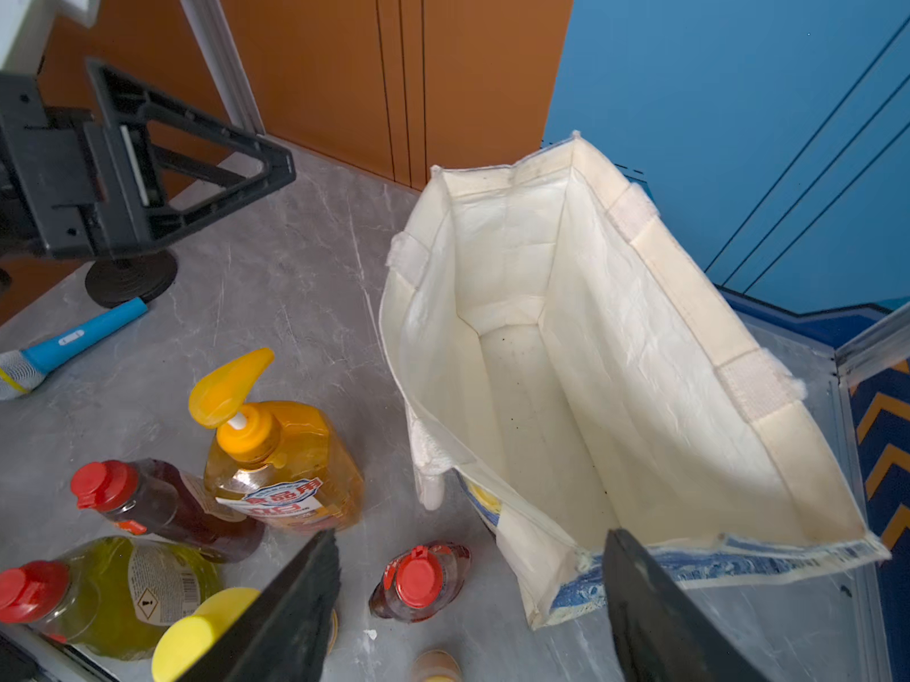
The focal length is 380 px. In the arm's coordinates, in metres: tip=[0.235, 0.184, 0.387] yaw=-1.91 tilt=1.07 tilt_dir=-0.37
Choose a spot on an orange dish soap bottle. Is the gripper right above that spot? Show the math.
Orange dish soap bottle: pixel (284, 474)
Where the gripper would land: (455, 594)
Error right in the picture ≈ -0.130 m
Error up in the picture ≈ 0.067 m
Picture right, in the arm's axes = (cos(yaw), sin(yaw)) = (cos(-1.91), sin(-1.91)) = (-0.333, -0.943)
Picture up, in the arm's axes = (-sin(yaw), cos(yaw)) = (0.943, -0.333)
Move = error right × picture right + error up × picture up = -0.130 × (-0.333, -0.943) + 0.067 × (0.943, -0.333) = (0.106, 0.100) m
Goal = tip + move = (0.235, 0.184) + (0.106, 0.100) = (0.341, 0.284) m
Distance to move = √(0.106² + 0.100²) = 0.146 m
Lined up (within 0.02 m)? 0.146 ≥ 0.02, so no
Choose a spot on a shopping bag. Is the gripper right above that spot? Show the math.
Shopping bag: pixel (526, 247)
Where the gripper would land: (455, 594)
Error right in the picture ≈ 0.077 m
Error up in the picture ≈ 0.335 m
Picture right, in the arm's axes = (cos(yaw), sin(yaw)) = (cos(-1.91), sin(-1.91)) = (-0.333, -0.943)
Picture up, in the arm's axes = (-sin(yaw), cos(yaw)) = (0.943, -0.333)
Move = error right × picture right + error up × picture up = 0.077 × (-0.333, -0.943) + 0.335 × (0.943, -0.333) = (0.290, -0.184) m
Goal = tip + move = (0.235, 0.184) + (0.290, -0.184) = (0.525, 0.000) m
Distance to move = √(0.290² + (-0.184)²) = 0.343 m
Lined up (within 0.02 m)? 0.343 ≥ 0.02, so no
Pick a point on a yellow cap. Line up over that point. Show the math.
Yellow cap: pixel (196, 631)
Where the gripper would land: (455, 594)
Error right in the picture ≈ -0.131 m
Error up in the picture ≈ -0.019 m
Picture right, in the arm's axes = (cos(yaw), sin(yaw)) = (cos(-1.91), sin(-1.91)) = (-0.333, -0.943)
Picture up, in the arm's axes = (-sin(yaw), cos(yaw)) = (0.943, -0.333)
Move = error right × picture right + error up × picture up = -0.131 × (-0.333, -0.943) + (-0.019) × (0.943, -0.333) = (0.026, 0.130) m
Goal = tip + move = (0.235, 0.184) + (0.026, 0.130) = (0.261, 0.314) m
Distance to move = √(0.026² + 0.130²) = 0.133 m
Lined up already (within 0.02 m)? 0.133 ≥ 0.02, so no
